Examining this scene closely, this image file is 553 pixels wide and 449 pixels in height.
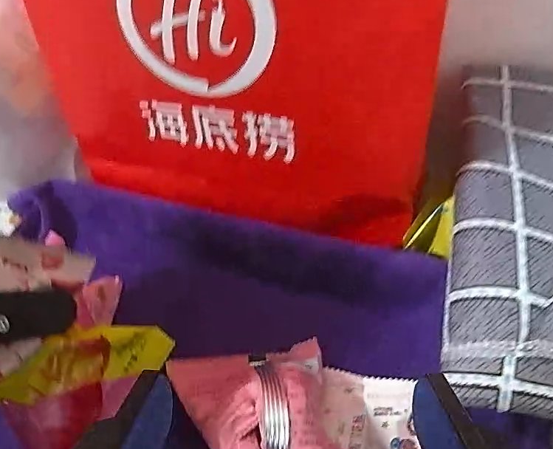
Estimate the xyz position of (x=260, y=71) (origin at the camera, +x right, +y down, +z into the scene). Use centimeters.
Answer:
(-0.8, -7.2, 20.6)

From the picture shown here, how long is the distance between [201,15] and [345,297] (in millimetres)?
168

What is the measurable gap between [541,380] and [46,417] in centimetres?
22.8

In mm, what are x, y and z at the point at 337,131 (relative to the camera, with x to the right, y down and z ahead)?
(29, -46, 218)

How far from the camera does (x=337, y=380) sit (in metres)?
0.221

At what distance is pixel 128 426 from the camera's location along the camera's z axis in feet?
0.275

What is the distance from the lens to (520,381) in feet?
0.549

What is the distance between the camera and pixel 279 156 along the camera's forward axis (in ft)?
0.791

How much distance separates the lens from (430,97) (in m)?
0.193

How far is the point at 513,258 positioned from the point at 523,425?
8.1cm

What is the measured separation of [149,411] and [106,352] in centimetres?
12.9

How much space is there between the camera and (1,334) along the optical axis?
13.8 centimetres

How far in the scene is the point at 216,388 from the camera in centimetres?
18.9

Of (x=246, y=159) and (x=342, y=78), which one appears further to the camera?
(x=246, y=159)

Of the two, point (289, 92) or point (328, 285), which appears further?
point (328, 285)

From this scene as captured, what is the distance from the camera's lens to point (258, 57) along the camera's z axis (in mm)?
200

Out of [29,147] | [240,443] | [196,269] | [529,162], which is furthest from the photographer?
[29,147]
